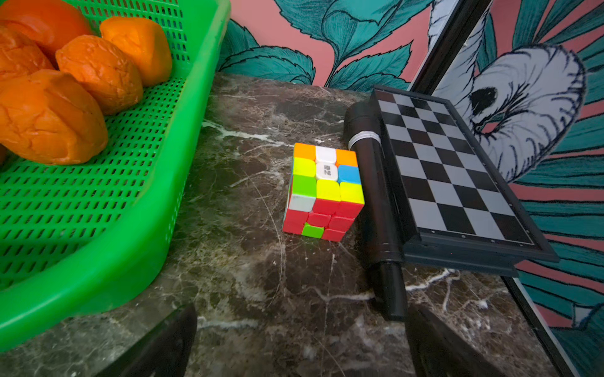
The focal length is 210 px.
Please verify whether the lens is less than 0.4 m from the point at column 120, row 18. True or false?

True

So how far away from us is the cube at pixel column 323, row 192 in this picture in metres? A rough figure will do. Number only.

0.16

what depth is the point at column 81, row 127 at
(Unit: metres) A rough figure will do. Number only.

0.17

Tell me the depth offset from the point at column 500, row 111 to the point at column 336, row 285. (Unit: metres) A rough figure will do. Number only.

-0.13

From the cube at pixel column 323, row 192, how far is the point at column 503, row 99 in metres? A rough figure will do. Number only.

0.33

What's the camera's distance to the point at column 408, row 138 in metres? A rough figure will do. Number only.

0.25

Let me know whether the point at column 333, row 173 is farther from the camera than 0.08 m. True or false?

True

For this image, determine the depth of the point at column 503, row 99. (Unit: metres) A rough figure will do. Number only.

0.30

